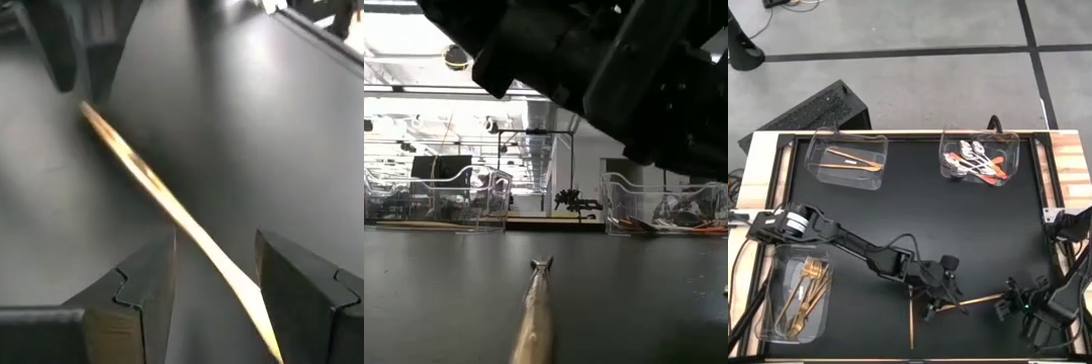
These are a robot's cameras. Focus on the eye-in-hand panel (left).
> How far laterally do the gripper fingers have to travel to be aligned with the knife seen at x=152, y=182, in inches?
Left: 1 in
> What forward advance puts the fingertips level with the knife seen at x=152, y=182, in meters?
Approximately 0.07 m
